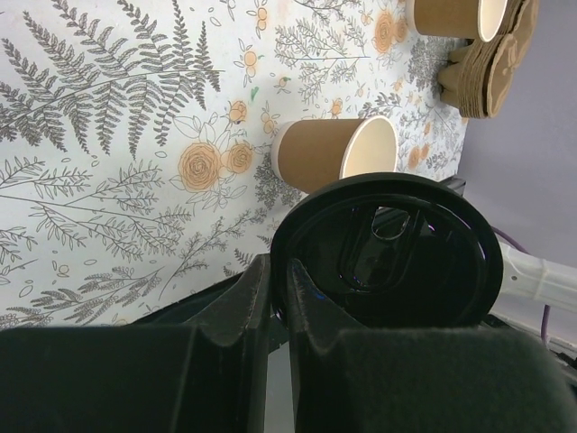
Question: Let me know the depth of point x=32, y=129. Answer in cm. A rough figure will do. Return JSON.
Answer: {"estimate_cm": 20}

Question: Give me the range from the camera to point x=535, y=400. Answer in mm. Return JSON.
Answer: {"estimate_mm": 29}

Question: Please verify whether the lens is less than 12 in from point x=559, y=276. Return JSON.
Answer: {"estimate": false}

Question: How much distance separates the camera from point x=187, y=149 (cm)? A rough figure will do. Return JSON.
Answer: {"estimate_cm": 27}

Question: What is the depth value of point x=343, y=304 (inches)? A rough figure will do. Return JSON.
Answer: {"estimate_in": 6}

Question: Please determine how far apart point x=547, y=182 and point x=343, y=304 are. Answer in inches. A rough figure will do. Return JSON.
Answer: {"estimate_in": 29}

